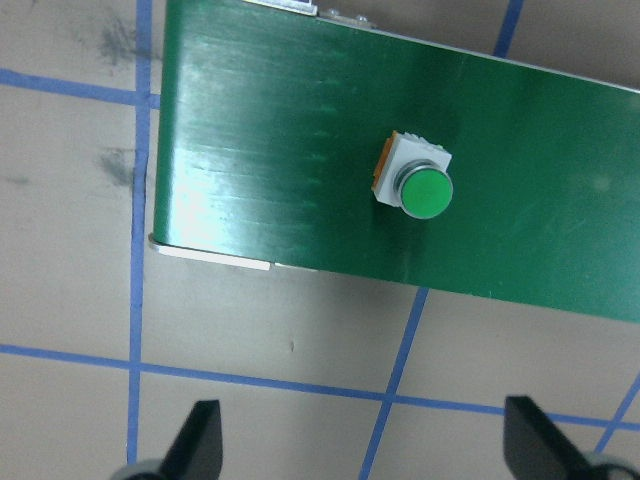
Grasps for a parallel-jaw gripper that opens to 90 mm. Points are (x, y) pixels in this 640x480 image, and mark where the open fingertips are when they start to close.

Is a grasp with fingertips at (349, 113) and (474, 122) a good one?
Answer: No

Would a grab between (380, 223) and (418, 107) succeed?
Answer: Yes

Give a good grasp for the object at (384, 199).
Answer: [[364, 157], [458, 186]]

